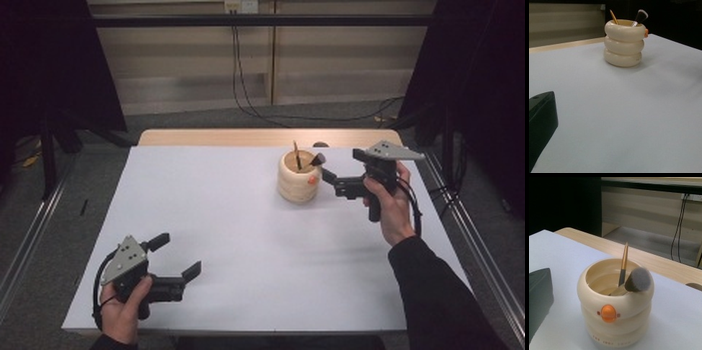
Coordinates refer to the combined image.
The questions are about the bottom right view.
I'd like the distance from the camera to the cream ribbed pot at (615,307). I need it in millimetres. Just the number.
171
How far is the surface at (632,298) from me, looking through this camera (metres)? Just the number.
0.176
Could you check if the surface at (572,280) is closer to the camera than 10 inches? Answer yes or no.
No.
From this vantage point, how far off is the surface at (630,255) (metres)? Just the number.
0.462
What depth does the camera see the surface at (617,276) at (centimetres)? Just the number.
25.7
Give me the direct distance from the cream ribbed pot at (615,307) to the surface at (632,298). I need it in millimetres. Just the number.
21
